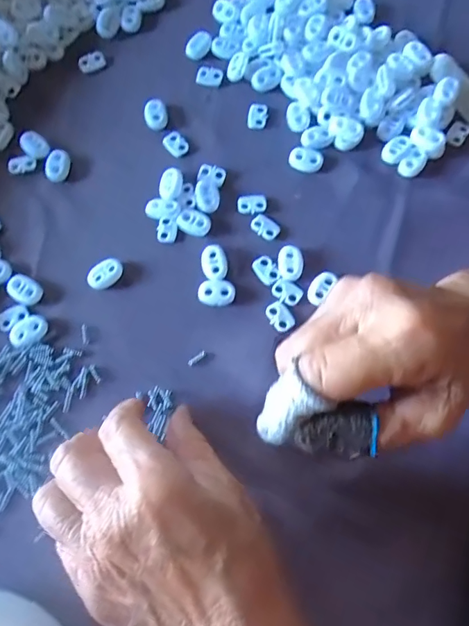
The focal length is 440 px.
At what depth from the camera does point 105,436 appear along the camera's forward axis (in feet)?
0.672

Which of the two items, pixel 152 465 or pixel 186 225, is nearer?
pixel 152 465

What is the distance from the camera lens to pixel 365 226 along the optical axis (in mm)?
294

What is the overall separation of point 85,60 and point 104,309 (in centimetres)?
19.3

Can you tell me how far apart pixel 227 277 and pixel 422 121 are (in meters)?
0.170

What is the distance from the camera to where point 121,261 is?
0.286 metres

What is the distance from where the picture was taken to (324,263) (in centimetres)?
28.6

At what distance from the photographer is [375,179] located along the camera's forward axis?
29.9cm

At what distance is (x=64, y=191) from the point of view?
0.992ft

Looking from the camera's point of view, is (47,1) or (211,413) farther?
(47,1)

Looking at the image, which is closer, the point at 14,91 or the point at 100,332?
the point at 100,332

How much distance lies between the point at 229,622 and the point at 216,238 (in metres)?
0.207

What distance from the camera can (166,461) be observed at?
186 millimetres

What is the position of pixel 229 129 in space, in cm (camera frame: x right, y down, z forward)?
(-0.4, -13.0, 31.3)

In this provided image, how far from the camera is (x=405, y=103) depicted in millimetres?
304

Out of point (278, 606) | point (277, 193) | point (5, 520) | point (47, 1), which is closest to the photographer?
point (278, 606)

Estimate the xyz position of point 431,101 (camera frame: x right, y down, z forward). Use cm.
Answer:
(13.5, -14.5, 30.3)

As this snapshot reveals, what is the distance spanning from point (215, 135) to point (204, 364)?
0.161 metres

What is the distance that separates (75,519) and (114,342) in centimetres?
11.0

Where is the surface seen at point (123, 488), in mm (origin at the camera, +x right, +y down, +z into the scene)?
(-46, 72, 182)

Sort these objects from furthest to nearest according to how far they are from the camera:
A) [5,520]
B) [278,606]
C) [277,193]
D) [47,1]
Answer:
1. [47,1]
2. [277,193]
3. [5,520]
4. [278,606]

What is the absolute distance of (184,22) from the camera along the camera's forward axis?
34.4 cm

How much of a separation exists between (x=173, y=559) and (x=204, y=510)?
0.067ft
